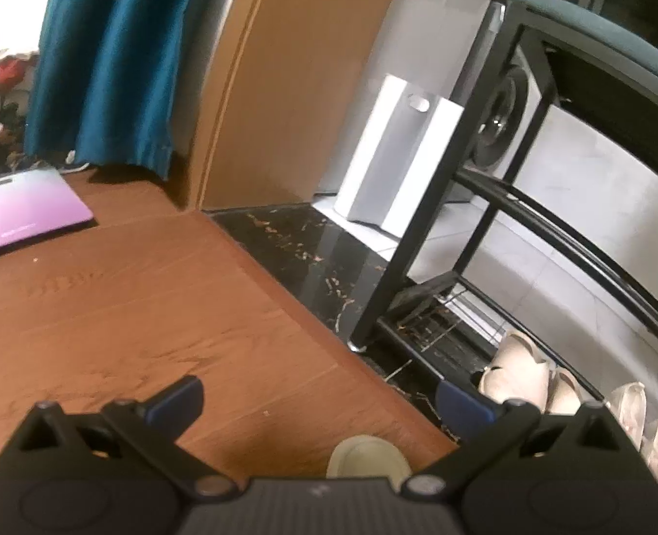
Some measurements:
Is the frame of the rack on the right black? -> Yes, the rack's frame is black.
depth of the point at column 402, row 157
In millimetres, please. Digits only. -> 741
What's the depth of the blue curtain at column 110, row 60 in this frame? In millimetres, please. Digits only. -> 439
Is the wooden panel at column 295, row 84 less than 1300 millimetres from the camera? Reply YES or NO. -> YES.
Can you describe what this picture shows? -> A black gripper is held over a wooden floor beside a dark stone strip, with a black metal rack, some pale footwear, a blue curtain and a white appliance with a round door in view.
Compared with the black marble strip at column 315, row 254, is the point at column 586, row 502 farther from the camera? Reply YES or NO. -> NO.
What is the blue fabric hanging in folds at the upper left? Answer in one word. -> Curtain
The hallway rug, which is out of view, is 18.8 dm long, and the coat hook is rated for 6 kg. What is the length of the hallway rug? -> The hallway rug is 18.8 dm long.
